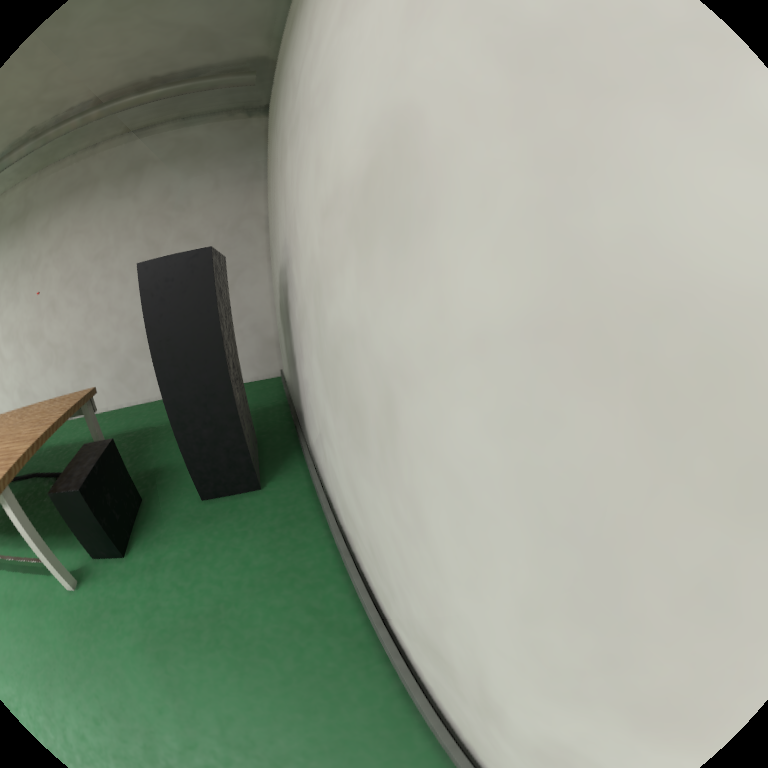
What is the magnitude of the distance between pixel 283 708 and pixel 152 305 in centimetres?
181.7

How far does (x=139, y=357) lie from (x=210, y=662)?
356.1cm

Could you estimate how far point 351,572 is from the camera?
1.061 metres

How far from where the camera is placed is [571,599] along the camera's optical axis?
0.158 meters

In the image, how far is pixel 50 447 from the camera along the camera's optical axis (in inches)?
74.07

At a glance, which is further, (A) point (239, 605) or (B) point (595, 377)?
(A) point (239, 605)

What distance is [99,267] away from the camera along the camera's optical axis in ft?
7.485

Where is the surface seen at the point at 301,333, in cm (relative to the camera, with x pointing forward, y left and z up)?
(129.7, 37.0, 22.6)

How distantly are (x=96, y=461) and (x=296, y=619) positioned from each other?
53.14 inches

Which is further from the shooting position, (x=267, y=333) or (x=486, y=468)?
(x=267, y=333)

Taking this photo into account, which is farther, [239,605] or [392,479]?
[239,605]

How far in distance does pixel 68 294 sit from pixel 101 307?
618 mm

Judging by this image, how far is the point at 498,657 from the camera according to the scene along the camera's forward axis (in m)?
0.249

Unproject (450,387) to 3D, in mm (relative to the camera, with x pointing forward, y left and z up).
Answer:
(285, -64, -3)

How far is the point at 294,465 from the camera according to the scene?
6.471ft

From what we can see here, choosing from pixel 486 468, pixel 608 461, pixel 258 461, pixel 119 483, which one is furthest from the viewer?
pixel 258 461

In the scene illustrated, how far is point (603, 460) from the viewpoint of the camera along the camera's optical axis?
0.456 feet

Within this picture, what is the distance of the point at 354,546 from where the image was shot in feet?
3.641

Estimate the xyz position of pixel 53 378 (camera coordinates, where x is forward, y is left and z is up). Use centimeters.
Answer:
(229.8, 455.0, 7.6)

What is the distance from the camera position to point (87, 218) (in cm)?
196.5

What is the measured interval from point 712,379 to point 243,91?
417.2 centimetres

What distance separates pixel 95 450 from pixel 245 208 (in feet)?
9.902

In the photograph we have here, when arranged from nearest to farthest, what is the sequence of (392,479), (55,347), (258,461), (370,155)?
(370,155)
(392,479)
(258,461)
(55,347)
